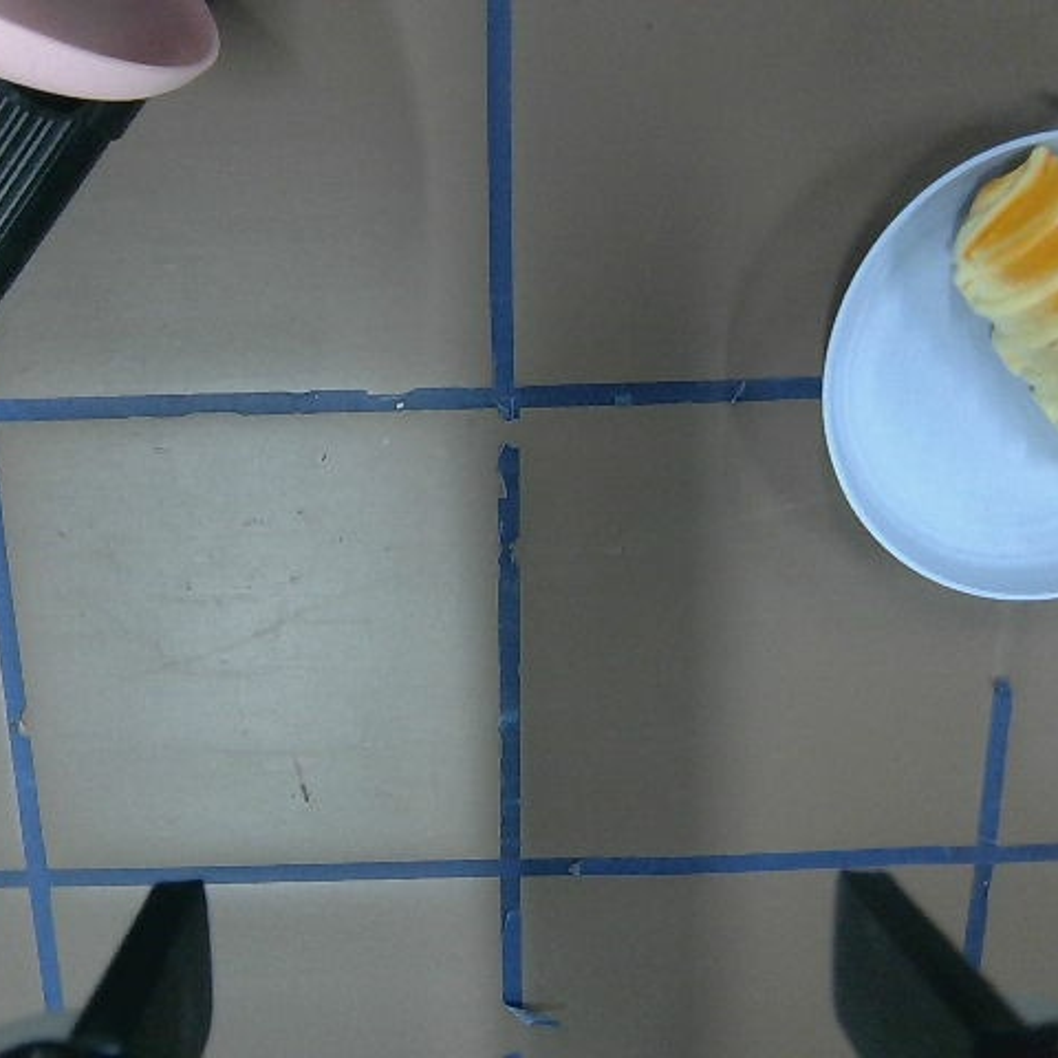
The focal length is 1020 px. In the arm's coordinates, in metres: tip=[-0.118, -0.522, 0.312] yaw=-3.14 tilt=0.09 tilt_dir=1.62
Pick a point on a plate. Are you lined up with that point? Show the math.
Plate: at (953, 468)
Where the gripper would land: (461, 520)
Offset right in the picture ~ 0.223 m
Offset up in the picture ~ 0.021 m
Picture right, in the arm's axes = (cos(yaw), sin(yaw)) = (cos(-3.14), sin(-3.14)) = (-1.000, -0.002)
Picture up, in the arm's axes = (-sin(yaw), cos(yaw)) = (0.002, -1.000)
Move = offset right * picture right + offset up * picture up = 0.223 * (-1.000, -0.002) + 0.021 * (0.002, -1.000) = (-0.223, -0.021) m
Target = tip + move = (-0.118, -0.522) + (-0.223, -0.021) = (-0.341, -0.543) m
Length of the move = sqrt((-0.223)**2 + (-0.021)**2) = 0.224 m
Lined up (within 0.02 m)? 0.224 >= 0.02, so no
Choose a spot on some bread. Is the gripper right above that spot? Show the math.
Bread: at (1041, 241)
Where the gripper would land: (461, 520)
Offset right in the picture ~ 0.228 m
Offset up in the picture ~ 0.117 m
Picture right, in the arm's axes = (cos(yaw), sin(yaw)) = (cos(-3.14), sin(-3.14)) = (-1.000, -0.002)
Picture up, in the arm's axes = (-sin(yaw), cos(yaw)) = (0.002, -1.000)
Move = offset right * picture right + offset up * picture up = 0.228 * (-1.000, -0.002) + 0.117 * (0.002, -1.000) = (-0.228, -0.117) m
Target = tip + move = (-0.118, -0.522) + (-0.228, -0.117) = (-0.346, -0.639) m
Length of the move = sqrt((-0.228)**2 + (-0.117)**2) = 0.256 m
Lined up (within 0.02 m)? 0.256 >= 0.02, so no
